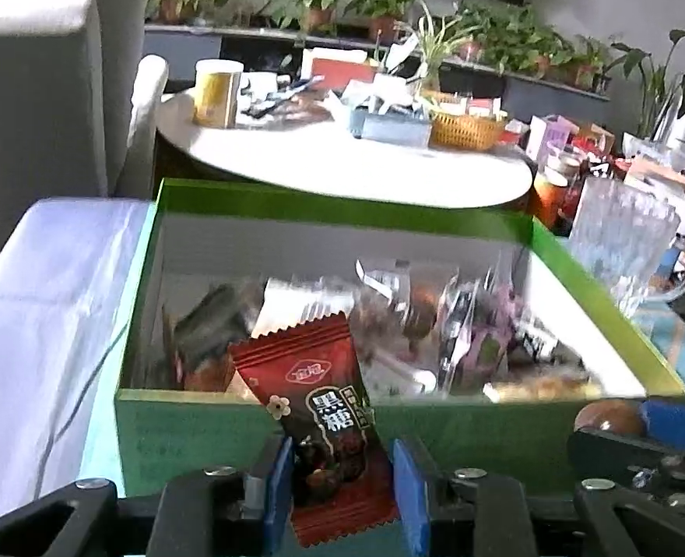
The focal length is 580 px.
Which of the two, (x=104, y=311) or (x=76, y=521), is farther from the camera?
(x=104, y=311)

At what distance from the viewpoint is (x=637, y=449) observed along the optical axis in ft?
0.60

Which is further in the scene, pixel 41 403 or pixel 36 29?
pixel 36 29

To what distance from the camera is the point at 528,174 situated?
115.3cm

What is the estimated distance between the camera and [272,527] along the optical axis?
9.9 centimetres

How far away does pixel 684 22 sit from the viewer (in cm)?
290.1

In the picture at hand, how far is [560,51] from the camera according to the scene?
2.67 m

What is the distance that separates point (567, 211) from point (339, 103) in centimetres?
51.3

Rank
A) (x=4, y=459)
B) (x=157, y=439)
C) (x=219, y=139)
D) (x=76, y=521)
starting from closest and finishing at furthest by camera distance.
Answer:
1. (x=76, y=521)
2. (x=157, y=439)
3. (x=4, y=459)
4. (x=219, y=139)

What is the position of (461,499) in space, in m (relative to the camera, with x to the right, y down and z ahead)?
(0.022, 0.040, 0.100)

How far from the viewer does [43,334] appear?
322mm

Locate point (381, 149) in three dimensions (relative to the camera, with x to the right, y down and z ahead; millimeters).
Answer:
(73, -240, 1072)

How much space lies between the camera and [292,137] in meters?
1.06

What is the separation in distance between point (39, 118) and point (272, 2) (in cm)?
216.6

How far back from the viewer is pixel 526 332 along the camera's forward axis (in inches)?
13.44

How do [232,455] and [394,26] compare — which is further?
[394,26]

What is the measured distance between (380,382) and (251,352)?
0.16 metres

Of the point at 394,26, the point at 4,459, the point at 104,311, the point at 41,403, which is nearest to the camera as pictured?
the point at 4,459

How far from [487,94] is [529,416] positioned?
9.011ft

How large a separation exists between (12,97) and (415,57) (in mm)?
1100

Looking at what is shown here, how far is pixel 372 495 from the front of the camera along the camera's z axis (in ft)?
0.49

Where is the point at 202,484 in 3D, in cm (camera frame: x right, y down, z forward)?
(-2.5, 3.6, 9.6)

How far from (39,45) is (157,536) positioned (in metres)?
0.55
